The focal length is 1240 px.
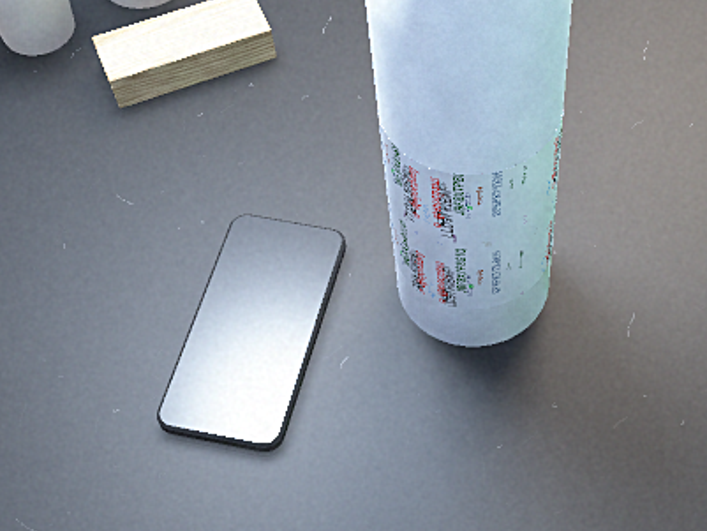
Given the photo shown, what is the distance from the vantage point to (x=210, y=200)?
76.9 centimetres

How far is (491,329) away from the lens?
680mm

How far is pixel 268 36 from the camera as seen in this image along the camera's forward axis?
2.664 feet

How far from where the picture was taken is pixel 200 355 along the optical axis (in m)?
0.70

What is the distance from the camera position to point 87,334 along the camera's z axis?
2.371 feet

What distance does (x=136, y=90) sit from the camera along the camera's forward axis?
0.81 metres

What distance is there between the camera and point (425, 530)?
0.64 m
